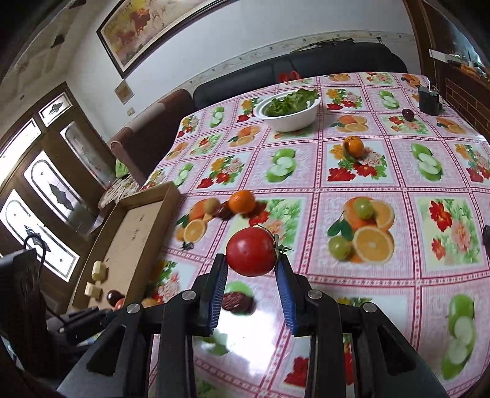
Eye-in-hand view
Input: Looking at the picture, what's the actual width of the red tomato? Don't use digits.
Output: three centimetres
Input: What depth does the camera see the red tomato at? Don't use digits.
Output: eleven centimetres
